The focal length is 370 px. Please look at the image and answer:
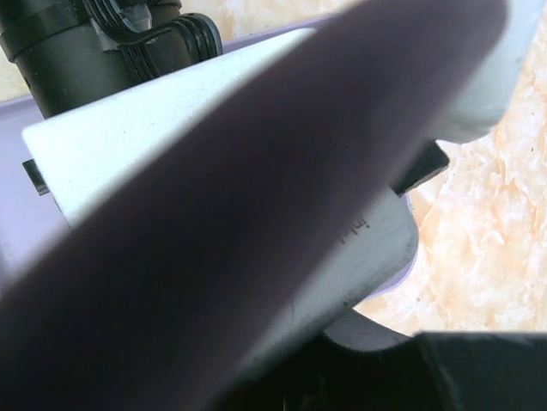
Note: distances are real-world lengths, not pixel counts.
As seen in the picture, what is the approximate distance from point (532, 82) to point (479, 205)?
4.63 inches

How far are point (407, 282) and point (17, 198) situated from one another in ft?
1.042

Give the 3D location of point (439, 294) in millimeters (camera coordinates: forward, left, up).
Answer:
(355, -152, -82)

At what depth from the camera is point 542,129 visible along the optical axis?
0.363 metres

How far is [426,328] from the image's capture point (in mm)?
356

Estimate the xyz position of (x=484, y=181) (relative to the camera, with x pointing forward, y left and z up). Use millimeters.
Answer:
(352, -190, 21)

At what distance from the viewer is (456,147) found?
0.337 meters

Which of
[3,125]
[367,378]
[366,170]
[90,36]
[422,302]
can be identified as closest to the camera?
[367,378]

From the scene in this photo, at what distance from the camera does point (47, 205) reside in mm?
237

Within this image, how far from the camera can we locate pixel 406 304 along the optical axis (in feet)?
1.131

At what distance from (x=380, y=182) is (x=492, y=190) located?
35.1cm

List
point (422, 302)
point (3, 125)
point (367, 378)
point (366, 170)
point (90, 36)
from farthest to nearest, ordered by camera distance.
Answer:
point (422, 302) > point (3, 125) > point (90, 36) > point (366, 170) > point (367, 378)

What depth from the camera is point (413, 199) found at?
33.1 cm

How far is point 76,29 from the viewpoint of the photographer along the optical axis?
3.86 inches

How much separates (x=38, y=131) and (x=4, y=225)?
236 millimetres

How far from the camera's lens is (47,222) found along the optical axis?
9.39 inches

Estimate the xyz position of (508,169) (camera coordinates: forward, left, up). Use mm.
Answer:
(358, -214, 33)

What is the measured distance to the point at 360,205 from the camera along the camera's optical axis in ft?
0.180

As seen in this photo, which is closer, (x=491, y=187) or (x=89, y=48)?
(x=89, y=48)

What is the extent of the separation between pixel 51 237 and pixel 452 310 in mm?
351

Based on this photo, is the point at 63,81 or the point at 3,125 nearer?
the point at 63,81

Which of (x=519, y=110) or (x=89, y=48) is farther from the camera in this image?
(x=519, y=110)
